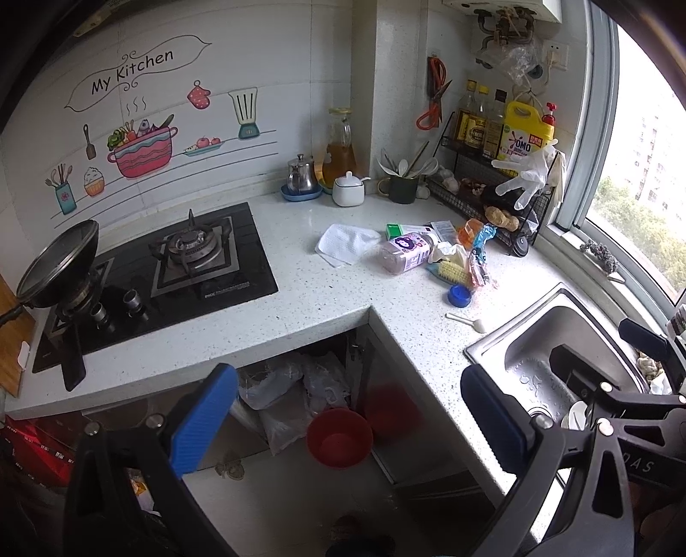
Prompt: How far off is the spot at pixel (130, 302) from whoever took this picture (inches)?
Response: The depth is 15.2 inches.

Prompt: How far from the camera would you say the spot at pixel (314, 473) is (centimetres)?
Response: It's 85.0 centimetres away.

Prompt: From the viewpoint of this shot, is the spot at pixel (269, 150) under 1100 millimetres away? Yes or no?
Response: Yes

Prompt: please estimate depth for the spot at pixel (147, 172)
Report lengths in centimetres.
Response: 56.0 centimetres or so.

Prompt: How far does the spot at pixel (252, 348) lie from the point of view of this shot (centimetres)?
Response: 39.2 centimetres or so.

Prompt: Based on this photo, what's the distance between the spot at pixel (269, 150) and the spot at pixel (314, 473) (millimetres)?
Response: About 1185 millimetres, straight-line.

